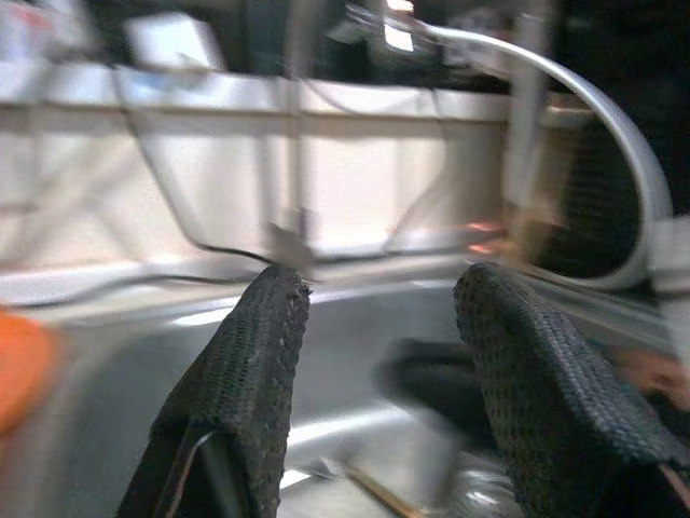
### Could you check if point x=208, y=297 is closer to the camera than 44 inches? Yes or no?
Yes

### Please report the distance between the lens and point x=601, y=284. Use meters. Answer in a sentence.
Point x=601, y=284 sits 0.500 meters from the camera.

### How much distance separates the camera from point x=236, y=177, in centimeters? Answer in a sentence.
From the viewpoint of this photo, point x=236, y=177 is 54.2 centimeters away.

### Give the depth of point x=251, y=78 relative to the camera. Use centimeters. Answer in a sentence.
From where the picture was taken, point x=251, y=78 is about 49.5 centimeters away.

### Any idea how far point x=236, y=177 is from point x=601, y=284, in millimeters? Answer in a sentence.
The direct distance between point x=236, y=177 and point x=601, y=284 works out to 454 millimeters.

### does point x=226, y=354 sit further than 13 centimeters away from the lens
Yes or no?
No

